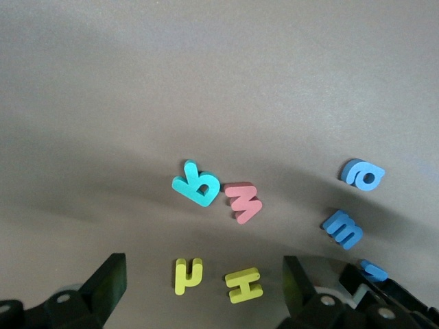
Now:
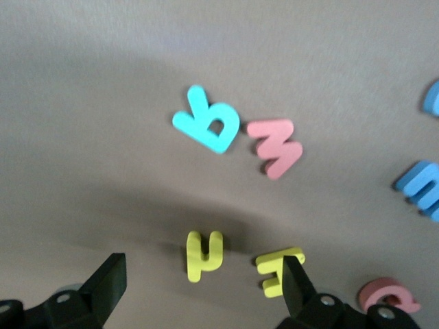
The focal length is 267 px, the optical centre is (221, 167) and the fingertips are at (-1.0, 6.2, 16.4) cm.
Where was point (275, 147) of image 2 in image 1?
[243, 203]
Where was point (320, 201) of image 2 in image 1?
[272, 237]
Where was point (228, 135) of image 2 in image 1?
[211, 195]
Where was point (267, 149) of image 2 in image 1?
[238, 205]
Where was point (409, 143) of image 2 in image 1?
[331, 199]
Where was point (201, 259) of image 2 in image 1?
[186, 278]
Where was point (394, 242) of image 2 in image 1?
[320, 262]
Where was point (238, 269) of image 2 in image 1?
[212, 284]
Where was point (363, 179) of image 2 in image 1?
[301, 222]
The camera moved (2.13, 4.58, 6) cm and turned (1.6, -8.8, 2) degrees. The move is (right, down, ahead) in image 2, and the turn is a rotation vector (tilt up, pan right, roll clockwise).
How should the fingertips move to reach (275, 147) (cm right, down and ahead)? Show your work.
In image 1: (243, 203)
Lens distortion: small
Without the rotation = (243, 203) rotated by (-1.6, 8.8, -2) degrees = (287, 210)
Parallax in y = 210 - 147 = 63 px
Pixels from centre = 210 - 167 = 43 px
Depth = (focal length * move down - pixels from centre * move ahead) / parallax = (267 * 4.58 - 43 * 6) / 63 = (1222.86 - 258) / 63 = 964.86 / 63 = 15.3 cm
Right of the camera = (x - centre x) * depth / focal length = (275 - 221) * 15.3 / 267 = 3.1 cm
Down from the camera = (y - centre y) * depth / focal length = (147 - 167) * 15.3 / 267 = -1.1 cm
From the fingertips = (right, down, depth) - fingertips = (3.1, -1.1, 15.3) - (-1.0, 6.2, 16.4) = (4.1, -7.3, -1.1) cm
Is that point where the fingertips would close? no
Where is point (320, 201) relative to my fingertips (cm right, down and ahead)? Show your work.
In image 1: (272, 237)
Lens distortion: small
Without the rotation = (272, 237) rotated by (-1.6, 8.8, -2) degrees = (319, 246)
Parallax in y = 246 - 201 = 45 px
Pixels from centre = 246 - 167 = 79 px
Depth = (focal length * move down - pixels from centre * move ahead) / parallax = (267 * 4.58 - 79 * 6) / 45 = (1222.86 - 474) / 45 = 748.86 / 45 = 16.6 cm
Right of the camera = (x - centre x) * depth / focal length = (320 - 221) * 16.6 / 267 = 6.2 cm
Down from the camera = (y - centre y) * depth / focal length = (201 - 167) * 16.6 / 267 = 2.1 cm
From the fingertips = (right, down, depth) - fingertips = (6.2, 2.1, 16.6) - (-1.0, 6.2, 16.4) = (7.2, -4.1, 0.2) cm
Is that point where the fingertips would close? no
